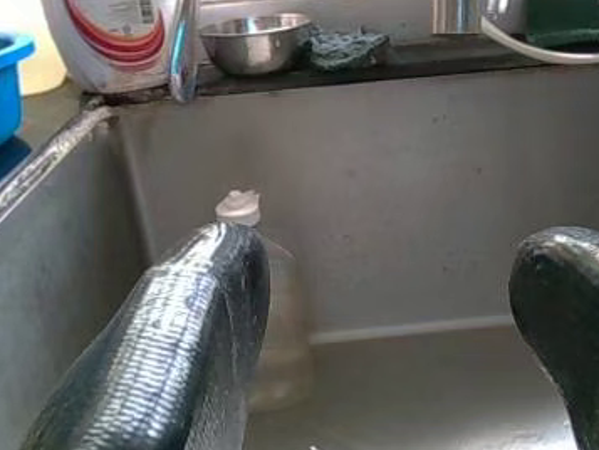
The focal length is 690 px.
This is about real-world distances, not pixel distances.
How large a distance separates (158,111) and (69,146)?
0.324ft

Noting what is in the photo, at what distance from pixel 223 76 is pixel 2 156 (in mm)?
170

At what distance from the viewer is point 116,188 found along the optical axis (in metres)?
0.48

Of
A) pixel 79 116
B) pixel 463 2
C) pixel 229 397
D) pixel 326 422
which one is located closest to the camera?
pixel 229 397

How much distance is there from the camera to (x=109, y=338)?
6.7cm

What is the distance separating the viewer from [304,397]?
1.704 feet

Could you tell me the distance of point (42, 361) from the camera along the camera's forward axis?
1.143 feet

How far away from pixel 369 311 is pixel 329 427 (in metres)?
0.11

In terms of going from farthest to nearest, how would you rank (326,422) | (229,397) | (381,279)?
(381,279)
(326,422)
(229,397)

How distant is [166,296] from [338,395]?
46.9 cm

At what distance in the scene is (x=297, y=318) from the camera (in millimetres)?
499

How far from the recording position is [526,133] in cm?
50.2

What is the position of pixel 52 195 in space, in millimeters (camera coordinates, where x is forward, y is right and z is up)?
(381, -136, 16)

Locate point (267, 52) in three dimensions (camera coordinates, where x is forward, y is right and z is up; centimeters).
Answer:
(47.6, -2.2, 12.2)

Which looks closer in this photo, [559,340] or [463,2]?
[559,340]

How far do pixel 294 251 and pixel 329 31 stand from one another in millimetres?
175

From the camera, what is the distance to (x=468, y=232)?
1.761 ft

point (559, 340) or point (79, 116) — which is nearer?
point (559, 340)

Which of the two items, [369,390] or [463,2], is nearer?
[463,2]

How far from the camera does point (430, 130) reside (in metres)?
0.50

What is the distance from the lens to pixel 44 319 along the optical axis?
1.166 feet

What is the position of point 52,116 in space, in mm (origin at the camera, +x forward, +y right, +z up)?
(448, -160, 71)

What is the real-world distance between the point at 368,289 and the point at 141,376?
1.656 ft
